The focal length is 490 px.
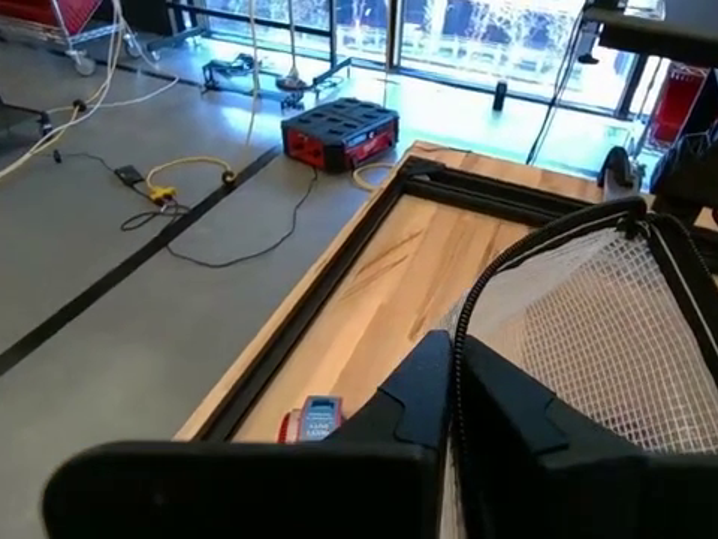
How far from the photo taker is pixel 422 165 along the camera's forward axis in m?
0.735

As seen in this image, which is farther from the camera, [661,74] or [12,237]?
[661,74]

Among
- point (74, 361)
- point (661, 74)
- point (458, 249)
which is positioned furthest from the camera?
point (661, 74)

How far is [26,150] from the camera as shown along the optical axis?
2.272m

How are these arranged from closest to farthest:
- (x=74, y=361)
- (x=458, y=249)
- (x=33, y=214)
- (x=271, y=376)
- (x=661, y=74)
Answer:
(x=271, y=376)
(x=458, y=249)
(x=74, y=361)
(x=33, y=214)
(x=661, y=74)

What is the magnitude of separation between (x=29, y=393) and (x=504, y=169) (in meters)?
1.314

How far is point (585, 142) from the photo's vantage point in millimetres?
2621

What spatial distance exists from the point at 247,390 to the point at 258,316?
1151 millimetres

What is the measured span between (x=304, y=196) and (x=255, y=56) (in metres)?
1.308

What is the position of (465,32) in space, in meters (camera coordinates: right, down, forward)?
(0.674, -1.486, 2.985)

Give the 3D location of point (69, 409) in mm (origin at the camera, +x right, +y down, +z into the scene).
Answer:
(-732, 356, 1294)

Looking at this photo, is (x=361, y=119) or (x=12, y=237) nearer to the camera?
(x=12, y=237)

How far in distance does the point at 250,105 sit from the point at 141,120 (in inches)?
22.45

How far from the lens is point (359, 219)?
627mm

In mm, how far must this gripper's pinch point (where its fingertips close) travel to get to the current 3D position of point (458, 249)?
511

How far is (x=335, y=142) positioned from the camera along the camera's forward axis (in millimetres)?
2196

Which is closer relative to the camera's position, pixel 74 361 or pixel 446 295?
pixel 446 295

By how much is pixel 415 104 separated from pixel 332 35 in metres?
0.731

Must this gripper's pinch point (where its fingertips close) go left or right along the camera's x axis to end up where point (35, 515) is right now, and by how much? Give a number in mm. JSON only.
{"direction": "left", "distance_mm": 712}

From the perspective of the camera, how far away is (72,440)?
122.9 centimetres

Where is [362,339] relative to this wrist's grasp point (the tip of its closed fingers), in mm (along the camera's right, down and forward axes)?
(-16, 50, 380)

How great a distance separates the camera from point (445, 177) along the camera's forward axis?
719 millimetres

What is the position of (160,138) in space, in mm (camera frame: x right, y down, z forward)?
(-952, -634, 2443)

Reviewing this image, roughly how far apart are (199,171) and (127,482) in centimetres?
233.9

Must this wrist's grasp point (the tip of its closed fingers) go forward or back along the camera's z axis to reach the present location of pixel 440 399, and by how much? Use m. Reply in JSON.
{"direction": "back", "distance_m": 0.035}

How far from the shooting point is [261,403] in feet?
1.403

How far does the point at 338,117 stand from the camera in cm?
241.6
